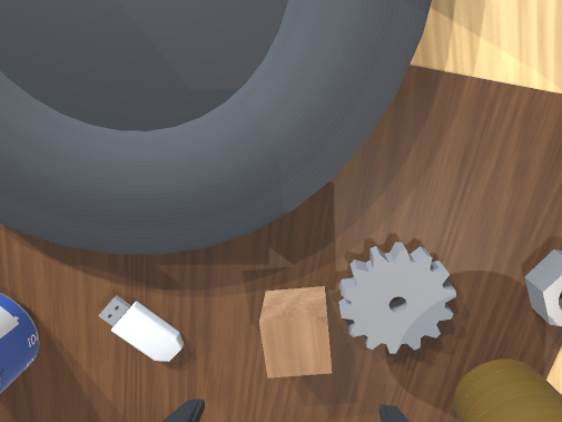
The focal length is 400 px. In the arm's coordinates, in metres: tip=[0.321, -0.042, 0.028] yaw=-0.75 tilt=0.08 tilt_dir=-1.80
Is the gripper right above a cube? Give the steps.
Cube: at (295, 332)
Going straight down, the gripper lands at: (294, 359)
Error right in the image ≈ 0.001 m
Error up in the image ≈ 0.013 m
Image right, in the arm's axes = (cos(yaw), sin(yaw)) = (cos(-0.75), sin(-0.75)) = (0.732, -0.682)
Image up, in the arm's axes = (-sin(yaw), cos(yaw)) = (0.682, 0.732)
Move = error right * image right + error up * image up = 0.001 * (0.732, -0.682) + 0.013 * (0.682, 0.732) = (0.010, 0.009) m
Goal = tip + move = (0.321, -0.042) + (0.010, 0.009) = (0.331, -0.033) m
Distance to move = sqrt(0.010^2 + 0.009^2) = 0.013 m
Lined up (within 0.02 m)? 0.013 < 0.02, so yes
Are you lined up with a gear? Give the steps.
Gear: at (388, 284)
Going straight down, the gripper lands at: (294, 359)
Error right in the image ≈ 0.044 m
Error up in the image ≈ 0.027 m
Image right, in the arm's axes = (cos(yaw), sin(yaw)) = (cos(-0.75), sin(-0.75)) = (0.732, -0.682)
Image up, in the arm's axes = (-sin(yaw), cos(yaw)) = (0.682, 0.732)
Move = error right * image right + error up * image up = 0.044 * (0.732, -0.682) + 0.027 * (0.682, 0.732) = (0.051, -0.010) m
Goal = tip + move = (0.321, -0.042) + (0.051, -0.010) = (0.372, -0.052) m
Distance to move = sqrt(0.051^2 + (-0.010)^2) = 0.052 m
Lined up (within 0.02 m)? 0.052 >= 0.02, so no
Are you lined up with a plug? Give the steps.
Plug: at (143, 330)
Going straight down, the gripper lands at: (294, 359)
Error right in the image ≈ -0.076 m
Error up in the image ≈ 0.001 m
Image right, in the arm's axes = (cos(yaw), sin(yaw)) = (cos(-0.75), sin(-0.75)) = (0.732, -0.682)
Image up, in the arm's axes = (-sin(yaw), cos(yaw)) = (0.682, 0.732)
Move = error right * image right + error up * image up = -0.076 * (0.732, -0.682) + 0.001 * (0.682, 0.732) = (-0.055, 0.053) m
Goal = tip + move = (0.321, -0.042) + (-0.055, 0.053) = (0.266, 0.011) m
Distance to move = sqrt((-0.055)^2 + 0.053^2) = 0.076 m
Lined up (within 0.02 m)? 0.076 >= 0.02, so no
